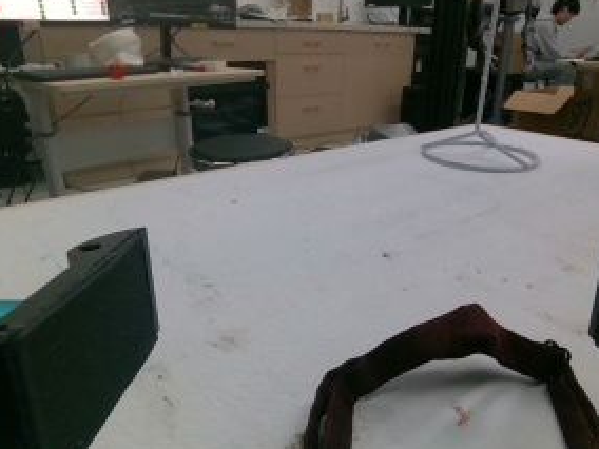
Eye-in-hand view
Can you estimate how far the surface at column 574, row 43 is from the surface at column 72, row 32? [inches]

132.2 in

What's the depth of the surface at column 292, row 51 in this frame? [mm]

2927 mm

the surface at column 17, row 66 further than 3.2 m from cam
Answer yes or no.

no

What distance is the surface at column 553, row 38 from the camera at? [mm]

3293 mm

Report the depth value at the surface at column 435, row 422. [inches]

6.7 in

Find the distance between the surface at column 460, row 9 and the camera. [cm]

184.0 cm

